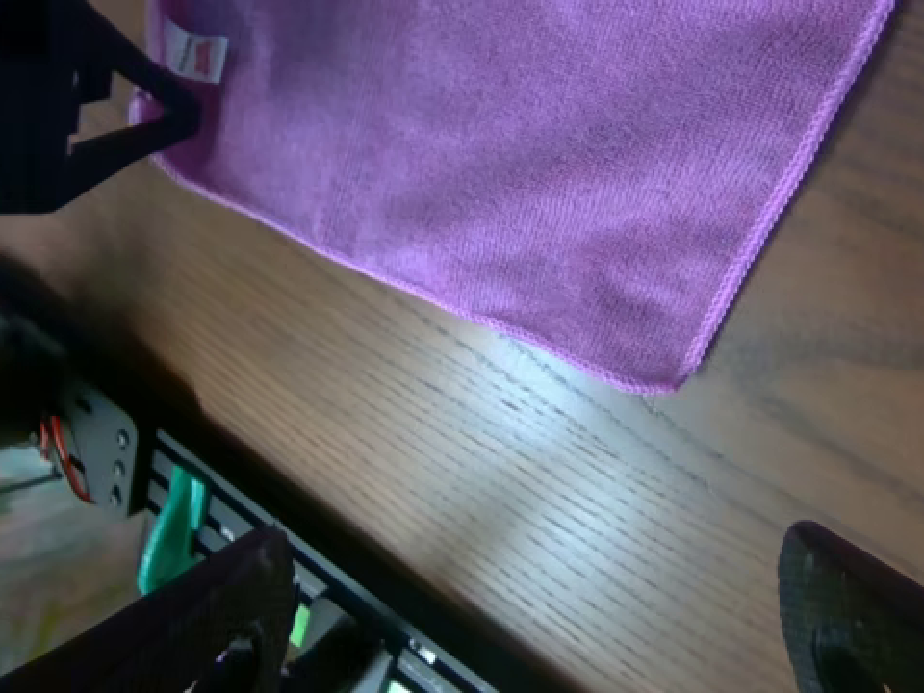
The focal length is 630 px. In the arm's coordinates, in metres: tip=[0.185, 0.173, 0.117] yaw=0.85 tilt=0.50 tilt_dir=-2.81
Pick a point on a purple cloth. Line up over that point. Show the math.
Purple cloth: pixel (536, 154)
Where the gripper would land: (695, 382)
Gap right in the image ~ -0.059 m
Gap up in the image ~ 0.076 m
Image right, in the arm's axes = (cos(yaw), sin(yaw)) = (cos(0.85), sin(0.85)) = (0.660, 0.751)
Image up, in the arm's axes = (-sin(yaw), cos(yaw)) = (-0.751, 0.660)
Move = gap right * image right + gap up * image up = -0.059 * (0.660, 0.751) + 0.076 * (-0.751, 0.660) = (-0.096, 0.006) m
Target = tip + move = (0.185, 0.173) + (-0.096, 0.006) = (0.089, 0.179) m
Length of the move = sqrt((-0.096)**2 + 0.006**2) = 0.096 m
Lined up before moving (within 0.02 m)? 0.096 >= 0.02, so no
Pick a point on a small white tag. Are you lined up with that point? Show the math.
Small white tag: pixel (193, 51)
Where the gripper would land: (695, 382)
Gap right in the image ~ -0.219 m
Gap up in the image ~ 0.126 m
Image right, in the arm's axes = (cos(yaw), sin(yaw)) = (cos(0.85), sin(0.85)) = (0.660, 0.751)
Image up, in the arm's axes = (-sin(yaw), cos(yaw)) = (-0.751, 0.660)
Move = gap right * image right + gap up * image up = -0.219 * (0.660, 0.751) + 0.126 * (-0.751, 0.660) = (-0.239, -0.081) m
Target = tip + move = (0.185, 0.173) + (-0.239, -0.081) = (-0.054, 0.092) m
Length of the move = sqrt((-0.239)**2 + (-0.081)**2) = 0.252 m
Lined up (within 0.02 m)? 0.252 >= 0.02, so no
